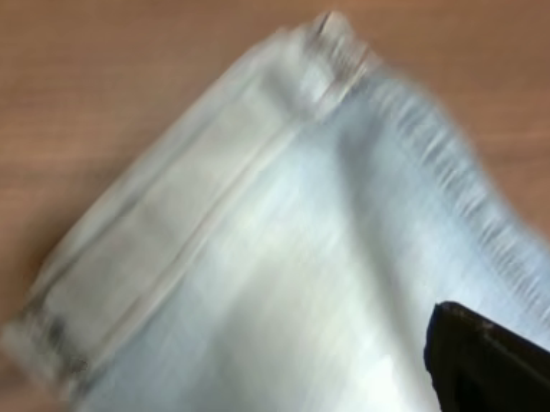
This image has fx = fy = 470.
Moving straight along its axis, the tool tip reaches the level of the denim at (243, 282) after 4.0 in.
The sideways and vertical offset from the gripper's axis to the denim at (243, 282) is 0.7 in right and 3.1 in down.
